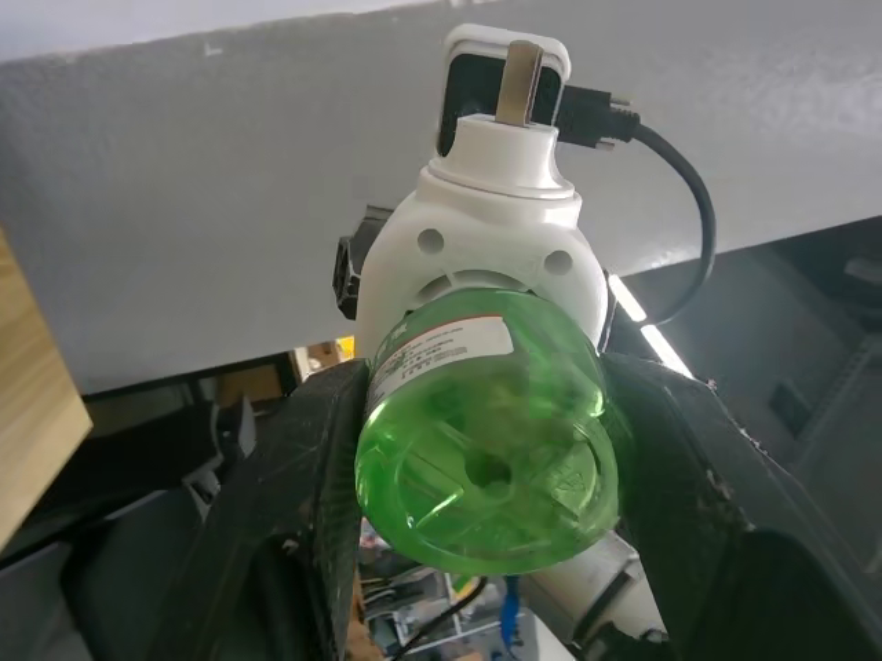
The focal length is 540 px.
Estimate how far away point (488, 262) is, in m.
0.110
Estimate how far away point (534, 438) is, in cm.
7.7
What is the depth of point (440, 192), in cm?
11.1
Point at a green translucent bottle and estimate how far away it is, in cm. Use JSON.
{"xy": [485, 462], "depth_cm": 7.9}
